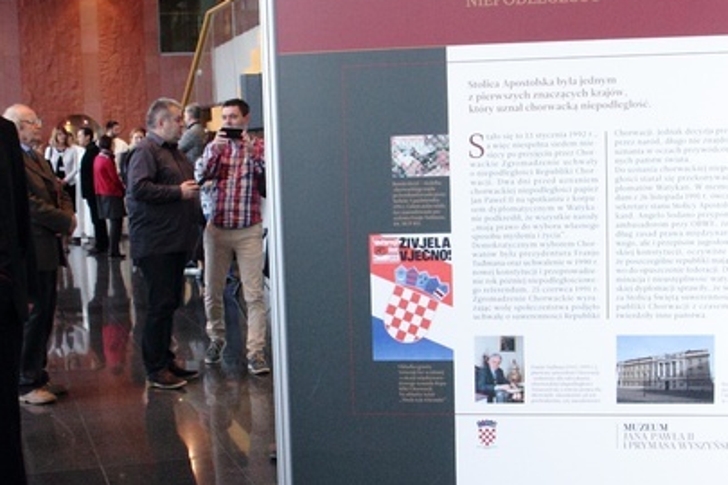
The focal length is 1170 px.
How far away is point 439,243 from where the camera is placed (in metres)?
2.42

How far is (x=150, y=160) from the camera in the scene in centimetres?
693

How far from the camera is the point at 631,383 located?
2.39 m

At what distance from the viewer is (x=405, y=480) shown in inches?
97.6

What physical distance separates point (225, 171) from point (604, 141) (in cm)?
498

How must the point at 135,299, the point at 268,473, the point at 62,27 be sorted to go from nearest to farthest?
the point at 268,473 < the point at 135,299 < the point at 62,27

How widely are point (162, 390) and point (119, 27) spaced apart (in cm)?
1665

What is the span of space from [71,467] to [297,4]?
3505 millimetres

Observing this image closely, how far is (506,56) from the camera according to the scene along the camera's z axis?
93.2 inches

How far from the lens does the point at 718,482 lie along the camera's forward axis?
7.85 ft

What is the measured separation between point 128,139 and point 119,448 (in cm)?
1726

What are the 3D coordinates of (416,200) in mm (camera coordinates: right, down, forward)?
(107, -87, 2421)

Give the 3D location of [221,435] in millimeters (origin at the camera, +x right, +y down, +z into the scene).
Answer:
(-711, 967, 5824)

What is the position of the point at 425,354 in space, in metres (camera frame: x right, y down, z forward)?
(0.13, 0.23, 2.44)

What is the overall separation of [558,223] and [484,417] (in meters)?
0.43

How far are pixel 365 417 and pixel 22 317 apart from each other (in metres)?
1.78

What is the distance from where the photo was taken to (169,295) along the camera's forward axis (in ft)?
22.8

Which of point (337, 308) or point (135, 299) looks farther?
point (135, 299)

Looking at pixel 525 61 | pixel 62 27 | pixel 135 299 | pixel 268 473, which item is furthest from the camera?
pixel 62 27

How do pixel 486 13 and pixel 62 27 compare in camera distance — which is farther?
pixel 62 27

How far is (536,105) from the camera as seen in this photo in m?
2.36

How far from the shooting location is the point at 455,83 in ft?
7.81

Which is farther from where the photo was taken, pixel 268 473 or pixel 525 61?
pixel 268 473
